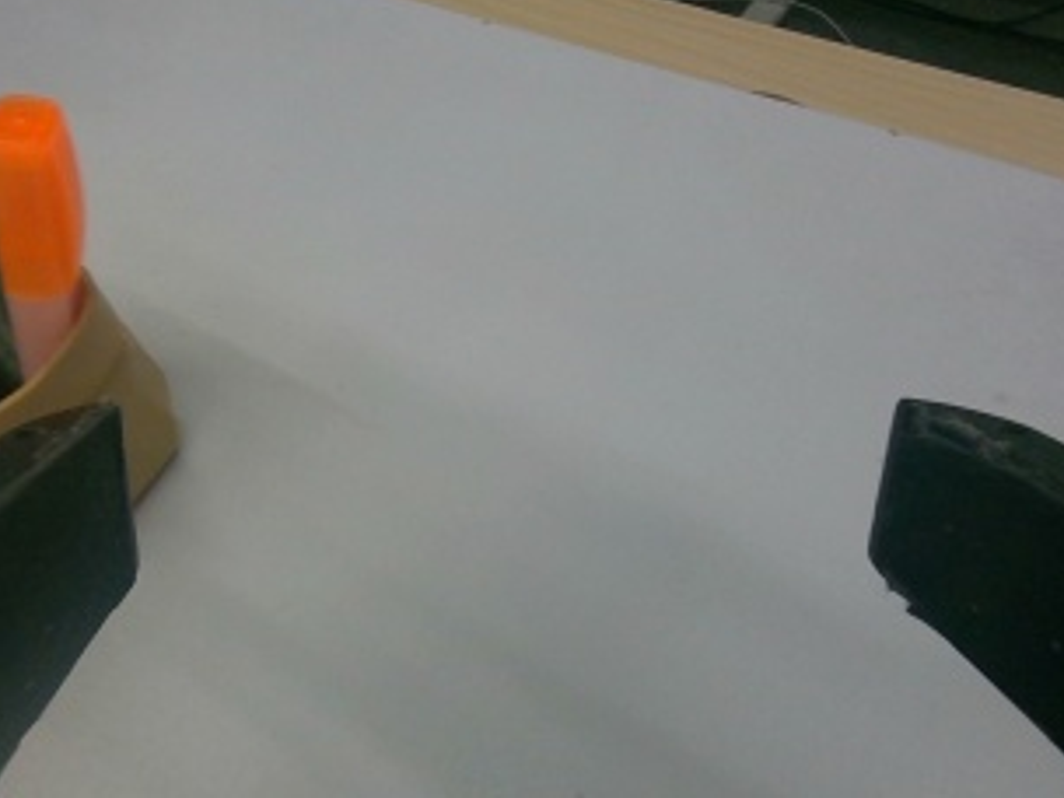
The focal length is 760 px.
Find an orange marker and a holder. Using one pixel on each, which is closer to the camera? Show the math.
Orange marker: pixel (26, 152), depth ≈ 15.7 cm
Holder: pixel (103, 369), depth ≈ 19.9 cm
Compare the depths: 15.7 < 19.9
Answer: orange marker
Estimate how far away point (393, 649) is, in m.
0.215
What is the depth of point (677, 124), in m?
0.339
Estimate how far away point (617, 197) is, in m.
0.315
